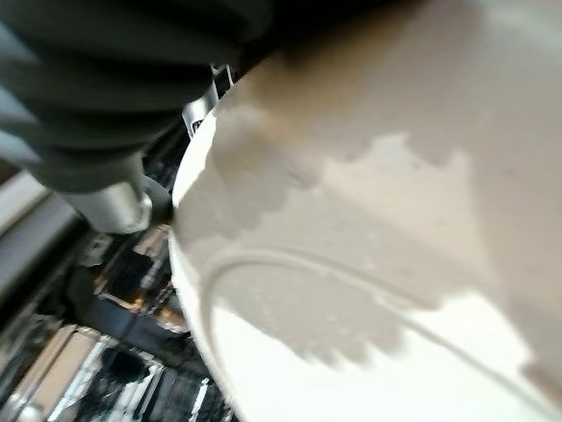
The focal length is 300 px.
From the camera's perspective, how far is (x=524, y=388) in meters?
0.063

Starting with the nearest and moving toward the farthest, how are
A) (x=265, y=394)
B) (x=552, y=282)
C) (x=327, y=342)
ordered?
(x=552, y=282) → (x=327, y=342) → (x=265, y=394)

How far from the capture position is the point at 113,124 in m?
0.069

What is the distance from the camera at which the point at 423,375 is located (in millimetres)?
83

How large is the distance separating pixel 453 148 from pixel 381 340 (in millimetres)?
49

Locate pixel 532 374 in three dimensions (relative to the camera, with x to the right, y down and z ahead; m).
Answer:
(0.050, 0.033, 0.063)

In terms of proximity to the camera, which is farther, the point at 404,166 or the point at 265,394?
the point at 265,394

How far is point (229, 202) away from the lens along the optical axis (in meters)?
0.092

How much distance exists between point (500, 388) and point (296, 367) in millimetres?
50

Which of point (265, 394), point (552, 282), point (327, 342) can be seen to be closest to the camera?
point (552, 282)

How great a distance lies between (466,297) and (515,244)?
0.047 feet

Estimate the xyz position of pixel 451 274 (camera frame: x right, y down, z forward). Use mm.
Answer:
(37, 14, 69)

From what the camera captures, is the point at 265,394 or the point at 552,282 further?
the point at 265,394

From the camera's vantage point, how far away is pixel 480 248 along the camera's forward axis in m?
0.067

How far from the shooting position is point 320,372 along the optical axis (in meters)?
0.089

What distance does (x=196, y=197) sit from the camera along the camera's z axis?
0.100 meters

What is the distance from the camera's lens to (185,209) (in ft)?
0.338

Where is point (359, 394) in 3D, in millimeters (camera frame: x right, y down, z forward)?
(27, 63, 104)

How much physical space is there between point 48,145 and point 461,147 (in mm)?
95

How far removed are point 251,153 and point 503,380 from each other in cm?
7.9

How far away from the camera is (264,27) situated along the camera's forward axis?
2.93 inches

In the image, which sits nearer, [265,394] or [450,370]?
[450,370]

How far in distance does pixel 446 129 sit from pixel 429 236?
0.026 meters
